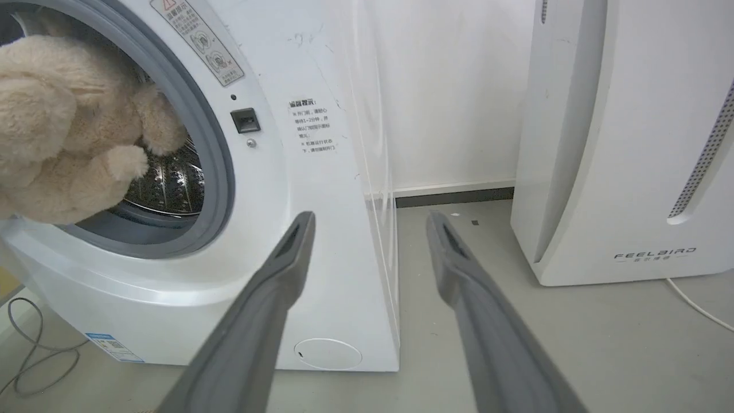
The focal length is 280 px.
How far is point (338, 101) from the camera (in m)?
0.227
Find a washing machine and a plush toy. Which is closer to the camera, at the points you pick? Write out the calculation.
Washing machine: pixel (261, 66), depth ≈ 21.7 cm
Plush toy: pixel (80, 109), depth ≈ 25.7 cm
Depths: 21.7 < 25.7
Closer: washing machine
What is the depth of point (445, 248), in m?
0.090
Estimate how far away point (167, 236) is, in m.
0.399
